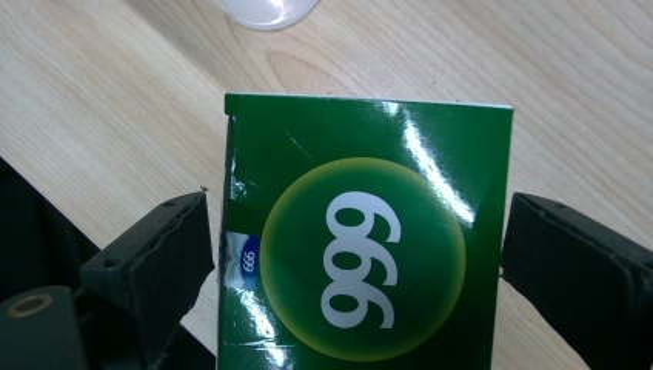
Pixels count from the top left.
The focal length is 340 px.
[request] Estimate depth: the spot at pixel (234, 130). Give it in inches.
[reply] 3.4 inches
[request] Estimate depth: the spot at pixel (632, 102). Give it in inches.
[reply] 6.1 inches
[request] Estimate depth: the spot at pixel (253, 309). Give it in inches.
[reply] 3.5 inches
